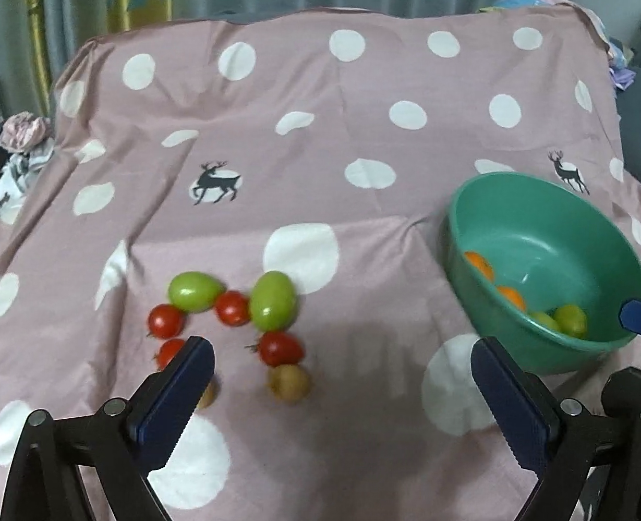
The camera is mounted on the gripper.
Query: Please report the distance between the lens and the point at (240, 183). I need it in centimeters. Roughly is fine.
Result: ~38 cm
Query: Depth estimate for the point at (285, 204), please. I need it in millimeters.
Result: ~353 mm
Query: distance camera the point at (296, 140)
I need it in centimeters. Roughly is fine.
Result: ~46 cm
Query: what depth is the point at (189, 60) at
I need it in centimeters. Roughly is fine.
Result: ~45 cm
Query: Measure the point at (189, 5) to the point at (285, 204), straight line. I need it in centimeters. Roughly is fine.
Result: ~81 cm
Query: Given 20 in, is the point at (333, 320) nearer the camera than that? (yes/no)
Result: yes
